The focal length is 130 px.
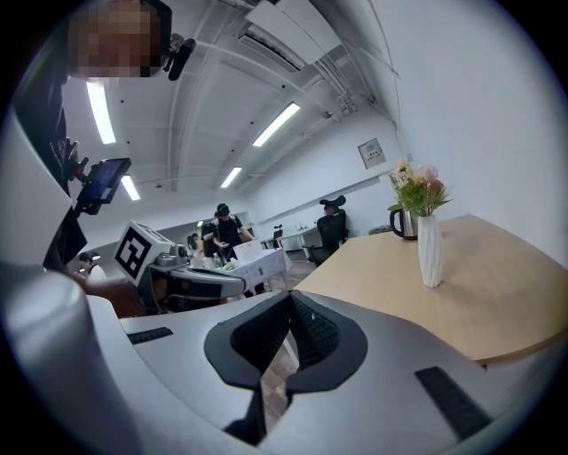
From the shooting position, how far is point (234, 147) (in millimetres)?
3030

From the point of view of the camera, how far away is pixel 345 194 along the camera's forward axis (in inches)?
117.12

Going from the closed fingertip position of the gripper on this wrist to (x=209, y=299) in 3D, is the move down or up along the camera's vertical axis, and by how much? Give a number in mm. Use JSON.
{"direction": "down", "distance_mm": 42}

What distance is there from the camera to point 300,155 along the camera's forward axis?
3.370 meters

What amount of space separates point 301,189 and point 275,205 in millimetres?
1196

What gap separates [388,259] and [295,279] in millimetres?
2060

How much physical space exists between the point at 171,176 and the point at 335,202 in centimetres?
433.6

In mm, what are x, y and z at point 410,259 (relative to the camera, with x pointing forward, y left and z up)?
(442, -497, -137)

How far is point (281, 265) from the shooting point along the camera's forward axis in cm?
173.2

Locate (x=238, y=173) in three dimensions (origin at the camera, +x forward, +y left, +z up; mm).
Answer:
(4208, 1779, 1805)

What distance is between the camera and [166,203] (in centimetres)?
348.3

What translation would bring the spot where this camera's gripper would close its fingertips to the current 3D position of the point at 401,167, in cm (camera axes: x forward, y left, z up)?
(19.5, -32.3, 22.3)

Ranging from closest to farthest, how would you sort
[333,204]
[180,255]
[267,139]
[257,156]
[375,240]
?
[180,255], [375,240], [333,204], [267,139], [257,156]

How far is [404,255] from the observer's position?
50.1cm

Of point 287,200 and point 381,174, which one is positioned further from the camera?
point 287,200

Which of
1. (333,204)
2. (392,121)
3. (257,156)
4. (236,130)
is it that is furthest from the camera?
(257,156)

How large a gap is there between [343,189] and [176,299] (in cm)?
330.2

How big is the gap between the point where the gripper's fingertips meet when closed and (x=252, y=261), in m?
1.483

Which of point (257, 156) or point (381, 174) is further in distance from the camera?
point (257, 156)

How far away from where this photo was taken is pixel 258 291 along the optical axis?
2105 millimetres

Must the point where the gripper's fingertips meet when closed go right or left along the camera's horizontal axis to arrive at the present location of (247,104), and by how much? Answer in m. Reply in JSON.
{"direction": "left", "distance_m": 0.803}

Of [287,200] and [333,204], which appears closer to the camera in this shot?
[333,204]

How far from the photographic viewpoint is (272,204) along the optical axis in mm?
4557

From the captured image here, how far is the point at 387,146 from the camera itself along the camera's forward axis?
205.3 cm

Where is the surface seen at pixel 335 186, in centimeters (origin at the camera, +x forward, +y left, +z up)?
(302.4, -104.3, 96.6)

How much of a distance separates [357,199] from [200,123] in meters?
3.656

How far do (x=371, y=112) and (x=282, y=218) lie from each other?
3.740m
